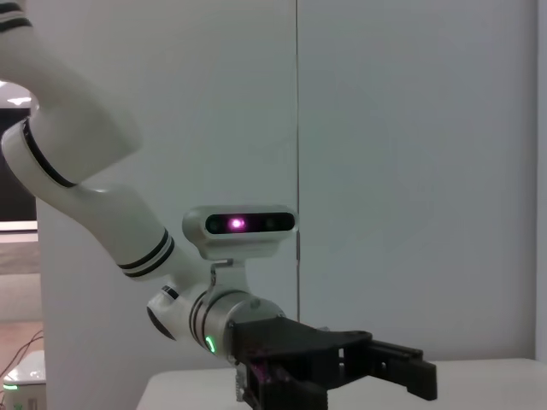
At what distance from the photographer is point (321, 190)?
77.2 cm

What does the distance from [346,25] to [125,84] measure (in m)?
0.322

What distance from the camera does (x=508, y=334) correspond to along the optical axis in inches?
33.33

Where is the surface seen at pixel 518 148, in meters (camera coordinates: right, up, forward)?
(0.371, 0.090, 0.810)

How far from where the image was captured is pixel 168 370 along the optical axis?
774 mm

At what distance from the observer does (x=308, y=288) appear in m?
0.790

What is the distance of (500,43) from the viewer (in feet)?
2.573

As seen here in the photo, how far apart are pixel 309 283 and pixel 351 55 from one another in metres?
0.342

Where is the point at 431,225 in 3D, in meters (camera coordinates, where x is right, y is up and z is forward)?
(0.236, -0.029, 0.805)

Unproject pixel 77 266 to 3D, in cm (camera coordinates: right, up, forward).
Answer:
(-28.2, -8.5, 72.8)

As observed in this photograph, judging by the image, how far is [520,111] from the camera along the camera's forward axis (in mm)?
803

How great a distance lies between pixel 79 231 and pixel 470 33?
24.92 inches

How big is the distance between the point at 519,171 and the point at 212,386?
1.857 feet

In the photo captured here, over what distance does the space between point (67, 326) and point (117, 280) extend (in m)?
0.092

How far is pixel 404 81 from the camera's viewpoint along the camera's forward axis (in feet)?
2.520

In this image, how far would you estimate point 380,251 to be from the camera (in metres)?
0.799

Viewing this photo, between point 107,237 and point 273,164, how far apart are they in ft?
1.159

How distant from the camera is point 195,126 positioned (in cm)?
73.2
